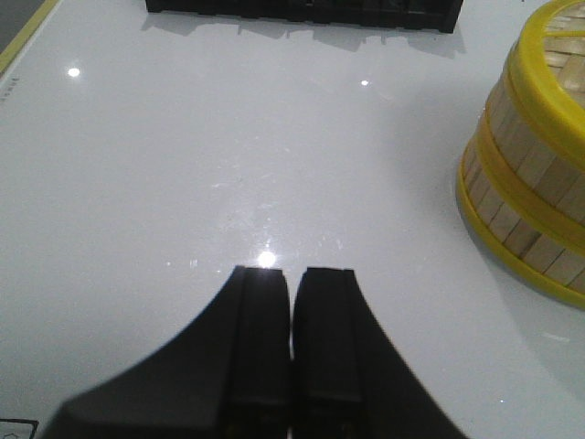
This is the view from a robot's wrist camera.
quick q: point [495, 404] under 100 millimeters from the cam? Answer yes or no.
no

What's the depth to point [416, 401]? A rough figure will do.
71 millimeters

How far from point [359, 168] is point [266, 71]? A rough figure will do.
178 millimeters

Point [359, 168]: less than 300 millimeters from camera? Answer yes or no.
no

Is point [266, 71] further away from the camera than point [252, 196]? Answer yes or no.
yes

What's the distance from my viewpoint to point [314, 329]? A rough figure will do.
86 millimeters

